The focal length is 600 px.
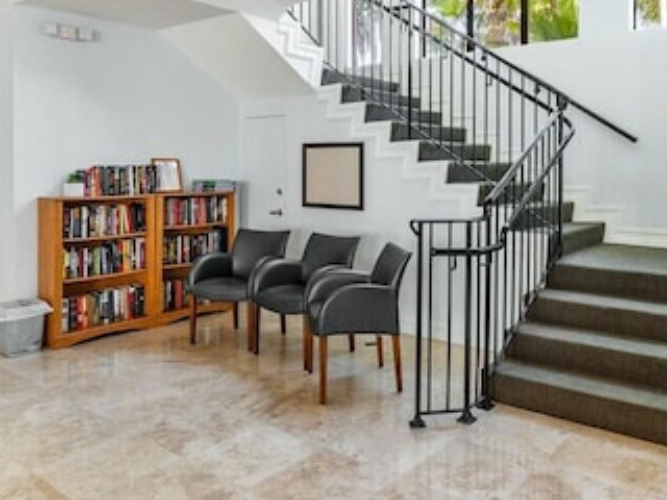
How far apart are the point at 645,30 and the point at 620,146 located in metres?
1.04

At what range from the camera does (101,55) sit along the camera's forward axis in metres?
5.51

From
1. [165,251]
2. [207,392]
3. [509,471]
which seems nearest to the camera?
[509,471]

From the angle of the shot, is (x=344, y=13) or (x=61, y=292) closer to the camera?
(x=61, y=292)

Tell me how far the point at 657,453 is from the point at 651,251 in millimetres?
1989

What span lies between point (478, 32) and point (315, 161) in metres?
2.37

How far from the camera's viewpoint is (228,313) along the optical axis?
617 cm

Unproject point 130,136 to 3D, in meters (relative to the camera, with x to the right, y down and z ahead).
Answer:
(-1.80, -1.07, 5.78)

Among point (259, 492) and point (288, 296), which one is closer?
point (259, 492)

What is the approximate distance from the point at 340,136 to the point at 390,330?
243cm

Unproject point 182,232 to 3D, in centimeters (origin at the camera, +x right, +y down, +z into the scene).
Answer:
(-138, -20, 604)

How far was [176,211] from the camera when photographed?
591 cm

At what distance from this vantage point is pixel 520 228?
4.19 meters

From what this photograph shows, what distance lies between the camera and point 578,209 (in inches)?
201

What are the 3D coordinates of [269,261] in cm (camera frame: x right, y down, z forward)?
(-45, 6, 483)

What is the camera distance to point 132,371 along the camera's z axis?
4.59 meters

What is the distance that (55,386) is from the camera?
438 centimetres

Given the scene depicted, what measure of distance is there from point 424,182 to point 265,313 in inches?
84.5

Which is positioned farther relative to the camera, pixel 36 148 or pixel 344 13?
pixel 344 13

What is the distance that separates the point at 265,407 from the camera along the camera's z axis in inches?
149

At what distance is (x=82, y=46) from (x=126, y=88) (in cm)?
48

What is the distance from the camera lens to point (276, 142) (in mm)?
6269

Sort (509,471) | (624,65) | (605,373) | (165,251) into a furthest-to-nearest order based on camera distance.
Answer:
1. (165,251)
2. (624,65)
3. (605,373)
4. (509,471)
